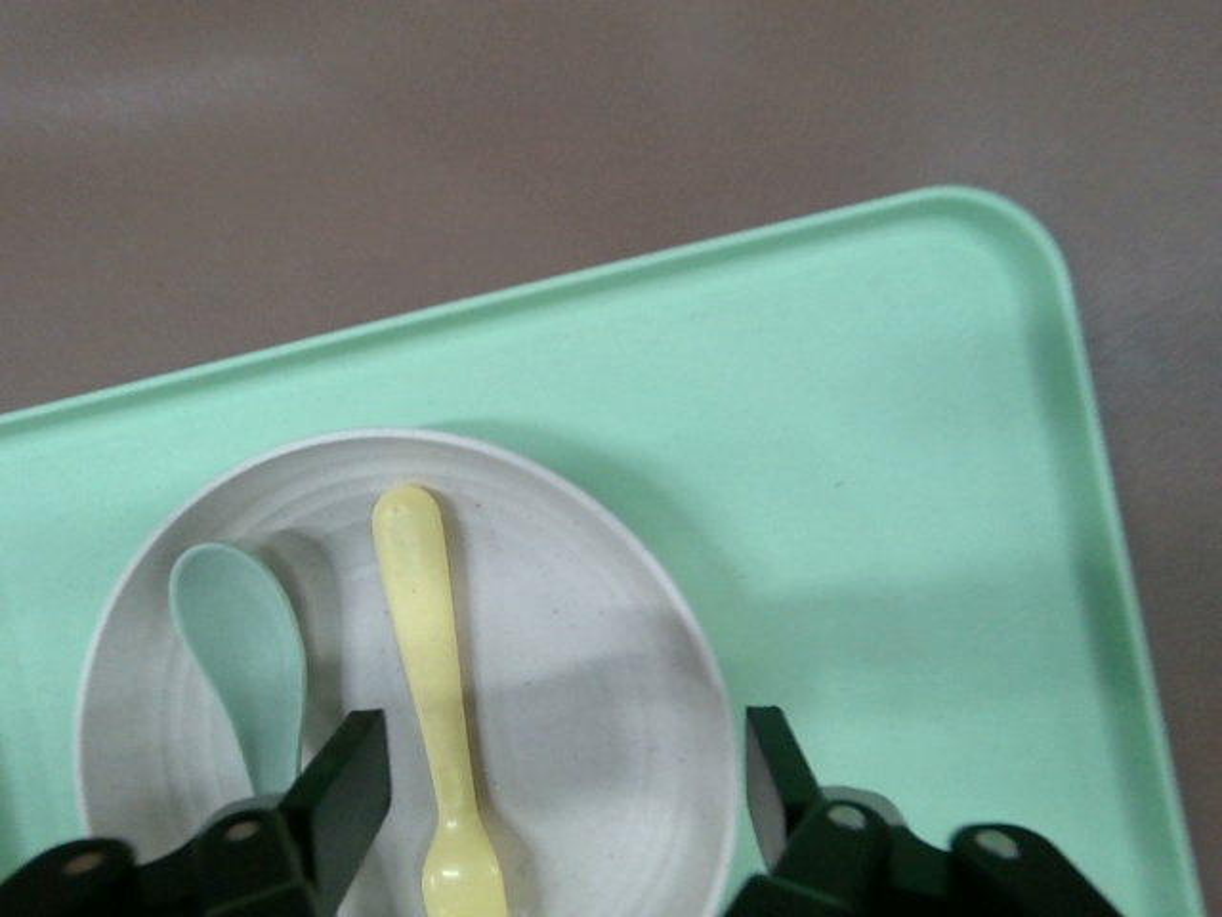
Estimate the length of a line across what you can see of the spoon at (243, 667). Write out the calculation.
Real size: about 3.1 cm
Endpoints: (208, 684), (300, 641)
Apparent size = sqrt((300 - 208)^2 + (684 - 641)^2) = 102 px
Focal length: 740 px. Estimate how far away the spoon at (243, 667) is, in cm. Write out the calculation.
Depth = focal length * real size / apparent size = 740 * 3.1 / 102 = 22.5 cm
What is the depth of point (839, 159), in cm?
22.1
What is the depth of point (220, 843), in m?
0.105
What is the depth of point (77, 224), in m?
0.248
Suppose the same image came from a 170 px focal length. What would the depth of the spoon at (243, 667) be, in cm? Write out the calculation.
Depth = focal length * real size / apparent size = 170 * 3.1 / 102 = 5.2 cm
